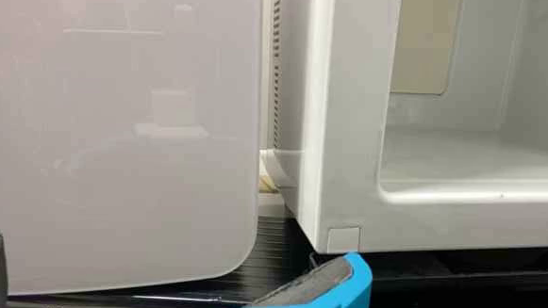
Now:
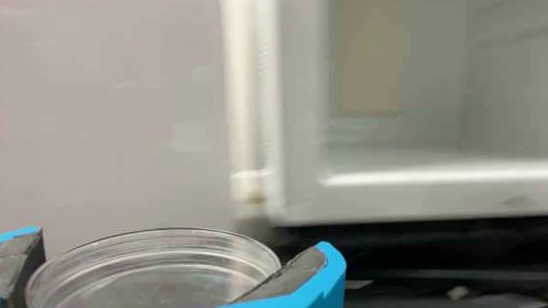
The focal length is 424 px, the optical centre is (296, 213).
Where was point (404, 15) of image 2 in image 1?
out of view
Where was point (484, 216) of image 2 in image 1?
out of view
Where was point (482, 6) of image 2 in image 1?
out of view
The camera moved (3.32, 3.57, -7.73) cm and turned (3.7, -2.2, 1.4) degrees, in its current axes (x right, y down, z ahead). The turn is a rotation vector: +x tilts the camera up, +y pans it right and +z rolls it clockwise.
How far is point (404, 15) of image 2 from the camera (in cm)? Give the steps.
In image 1: out of view, so can't triangulate
Depth ≈ 54.1 cm
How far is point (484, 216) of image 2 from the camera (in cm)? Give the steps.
In image 1: out of view, so can't triangulate
Depth ≈ 34.0 cm
